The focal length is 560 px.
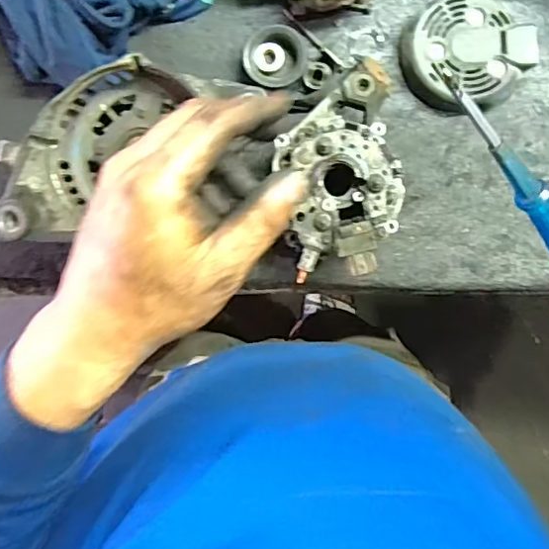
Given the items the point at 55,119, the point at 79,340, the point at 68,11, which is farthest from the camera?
the point at 68,11

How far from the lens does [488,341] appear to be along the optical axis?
1335 millimetres

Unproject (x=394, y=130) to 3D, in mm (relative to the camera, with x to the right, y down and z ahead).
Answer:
(116, -141, 516)

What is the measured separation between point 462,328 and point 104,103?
1117mm

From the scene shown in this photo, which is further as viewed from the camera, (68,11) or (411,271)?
(411,271)

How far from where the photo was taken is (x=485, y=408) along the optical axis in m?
1.356

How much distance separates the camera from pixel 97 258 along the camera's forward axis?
0.264m

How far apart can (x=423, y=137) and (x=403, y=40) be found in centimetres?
9.4

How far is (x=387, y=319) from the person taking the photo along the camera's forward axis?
4.320 ft

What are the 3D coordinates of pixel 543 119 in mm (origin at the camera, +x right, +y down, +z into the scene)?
(262, -152, 514)

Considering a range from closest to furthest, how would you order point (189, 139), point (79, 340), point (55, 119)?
point (189, 139) < point (79, 340) < point (55, 119)

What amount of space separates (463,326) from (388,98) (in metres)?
0.928

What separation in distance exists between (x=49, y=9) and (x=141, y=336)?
1.075 ft

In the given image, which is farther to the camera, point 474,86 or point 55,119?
point 474,86

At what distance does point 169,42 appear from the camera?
0.511 metres

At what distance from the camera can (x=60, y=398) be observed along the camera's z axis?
0.906 feet

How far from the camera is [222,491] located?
0.885ft

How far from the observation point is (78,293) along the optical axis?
0.896 ft

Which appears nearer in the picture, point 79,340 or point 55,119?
point 79,340

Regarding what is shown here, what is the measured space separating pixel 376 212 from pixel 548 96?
0.233 meters

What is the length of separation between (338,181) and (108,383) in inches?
9.85

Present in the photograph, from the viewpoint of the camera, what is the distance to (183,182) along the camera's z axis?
24.7cm

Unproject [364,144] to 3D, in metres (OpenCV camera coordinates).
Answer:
(0.073, -0.106, 0.434)
